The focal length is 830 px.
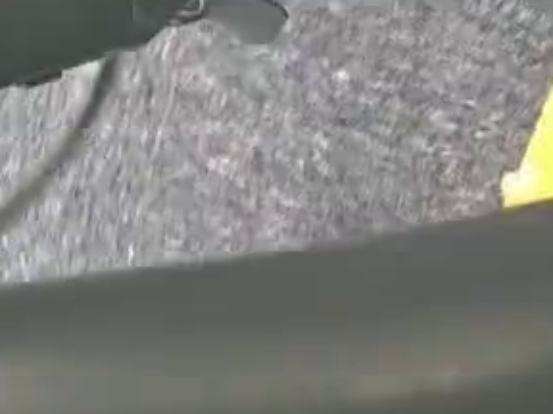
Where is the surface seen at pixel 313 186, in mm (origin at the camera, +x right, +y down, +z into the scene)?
(32, -16, 662)

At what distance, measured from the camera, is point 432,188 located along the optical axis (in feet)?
2.044

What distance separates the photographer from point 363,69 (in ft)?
2.088

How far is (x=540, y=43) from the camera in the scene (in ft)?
1.902

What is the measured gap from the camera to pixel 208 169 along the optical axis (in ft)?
2.294

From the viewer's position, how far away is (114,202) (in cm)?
73.9

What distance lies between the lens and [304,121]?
661 millimetres

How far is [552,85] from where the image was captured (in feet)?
1.908

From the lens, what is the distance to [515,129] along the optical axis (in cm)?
59.4

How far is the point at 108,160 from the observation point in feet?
2.423
